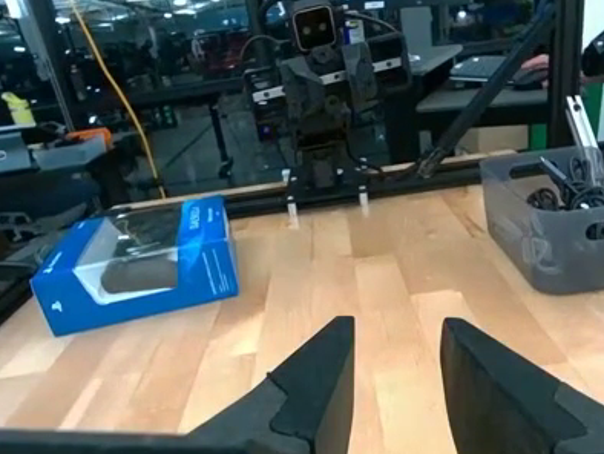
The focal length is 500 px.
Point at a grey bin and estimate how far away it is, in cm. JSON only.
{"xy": [569, 263], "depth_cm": 42.9}
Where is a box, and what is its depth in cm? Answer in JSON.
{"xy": [140, 263], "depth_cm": 48.9}
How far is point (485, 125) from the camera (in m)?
1.048
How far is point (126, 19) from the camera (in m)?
3.163
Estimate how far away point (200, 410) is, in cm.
36.5
